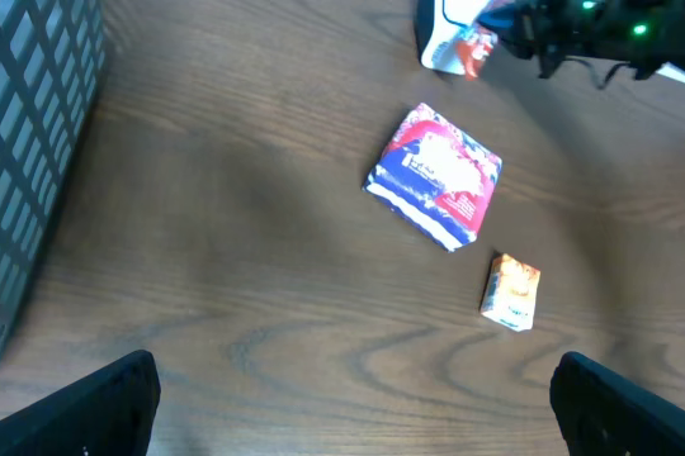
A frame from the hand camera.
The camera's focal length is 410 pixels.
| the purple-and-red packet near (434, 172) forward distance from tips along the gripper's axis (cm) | 37 |
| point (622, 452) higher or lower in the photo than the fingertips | lower |
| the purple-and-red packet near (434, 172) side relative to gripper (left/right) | right |
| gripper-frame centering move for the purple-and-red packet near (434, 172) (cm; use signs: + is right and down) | [9, 8] |
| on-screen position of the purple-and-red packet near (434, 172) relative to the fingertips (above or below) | above |
